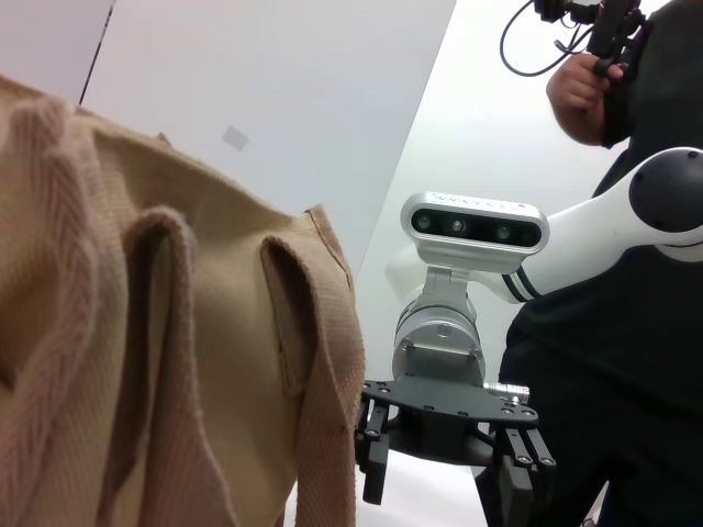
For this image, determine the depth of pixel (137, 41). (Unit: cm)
80.5 centimetres
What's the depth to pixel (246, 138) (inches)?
31.8 inches
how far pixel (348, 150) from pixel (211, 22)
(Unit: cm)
22.3 centimetres
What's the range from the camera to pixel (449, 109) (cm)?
187.5 centimetres
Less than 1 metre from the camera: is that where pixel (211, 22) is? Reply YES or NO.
YES
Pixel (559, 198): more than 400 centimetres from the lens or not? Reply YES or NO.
NO
